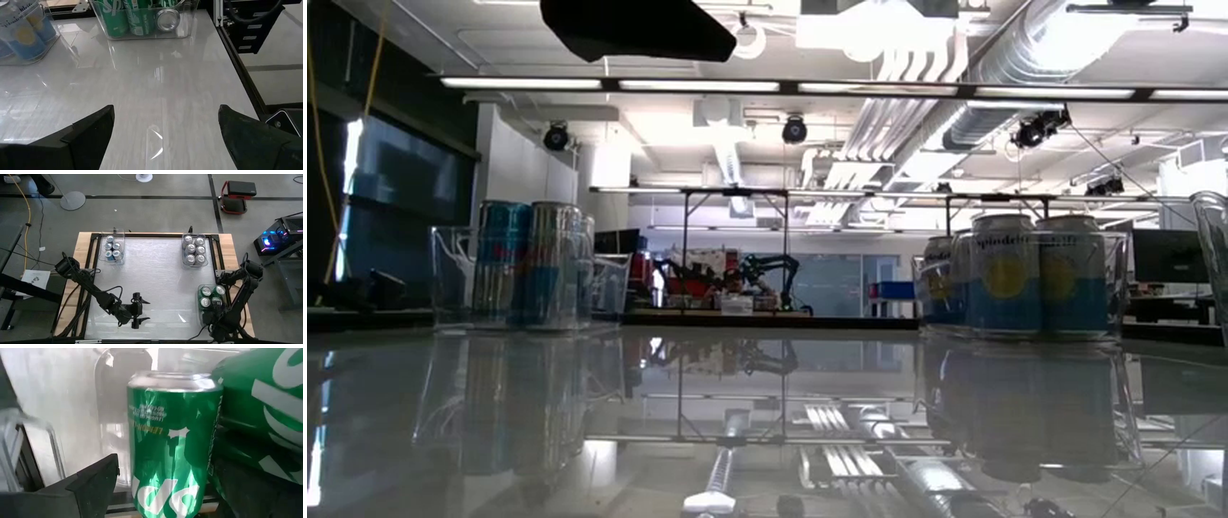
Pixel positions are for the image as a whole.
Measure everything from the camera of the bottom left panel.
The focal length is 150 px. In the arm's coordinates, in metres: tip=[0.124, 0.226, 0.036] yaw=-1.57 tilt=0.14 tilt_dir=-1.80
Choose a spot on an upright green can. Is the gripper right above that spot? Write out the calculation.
Upright green can: at (172, 443)
Where the gripper would land: (169, 459)
Error right in the picture: about -0.005 m
Error up in the picture: about 0.027 m
Picture right, in the arm's axes = (cos(yaw), sin(yaw)) = (cos(-1.57), sin(-1.57)) = (0.001, -1.000)
Picture up, in the arm's axes = (-sin(yaw), cos(yaw)) = (1.000, 0.001)
Move = error right * picture right + error up * picture up = -0.005 * (0.001, -1.000) + 0.027 * (1.000, 0.001) = (0.027, 0.005) m
Target = tip + move = (0.124, 0.226) + (0.027, 0.005) = (0.151, 0.231) m
Distance to move = sqrt(0.027^2 + 0.005^2) = 0.027 m
Lined up (within 0.02 m)? 0.027 >= 0.02, so no
